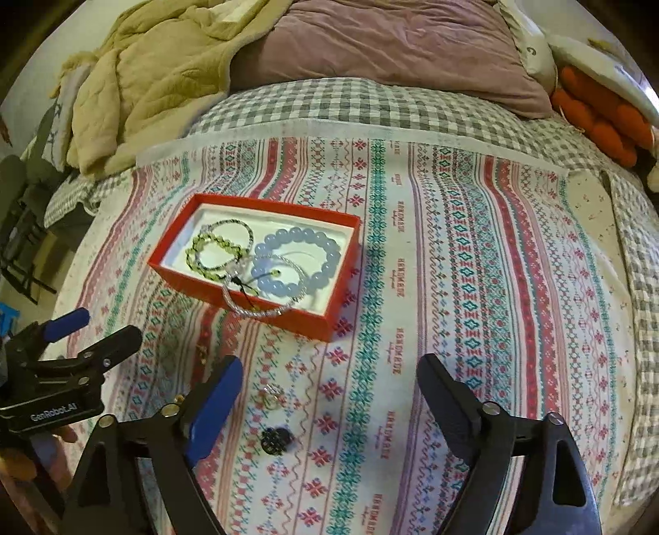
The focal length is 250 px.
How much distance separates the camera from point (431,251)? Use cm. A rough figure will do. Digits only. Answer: 23
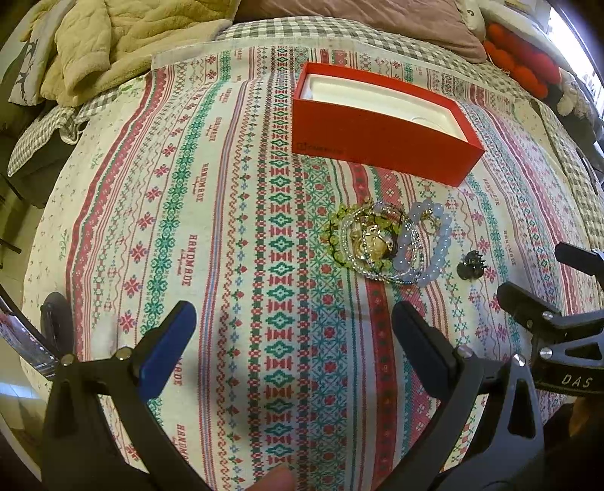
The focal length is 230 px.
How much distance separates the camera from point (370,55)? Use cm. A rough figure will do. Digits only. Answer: 28
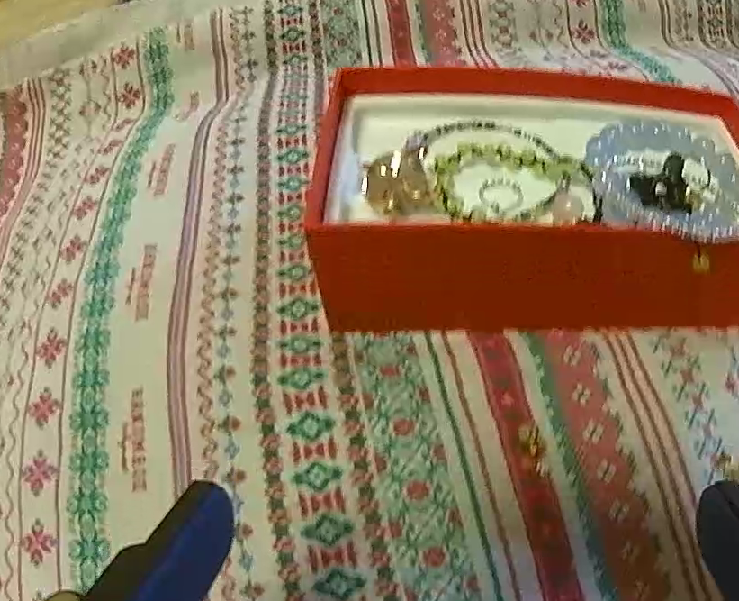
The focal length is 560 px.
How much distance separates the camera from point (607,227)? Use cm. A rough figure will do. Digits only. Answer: 15
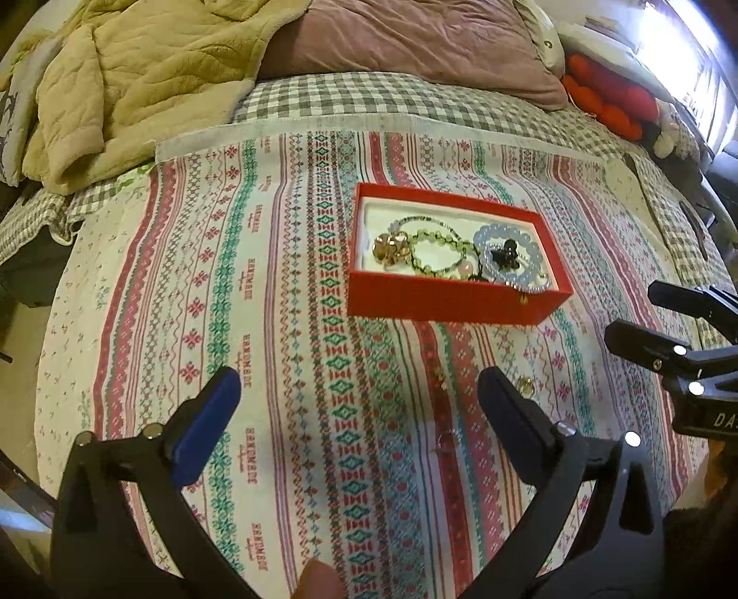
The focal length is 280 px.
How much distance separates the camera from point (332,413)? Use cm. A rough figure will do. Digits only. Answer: 17
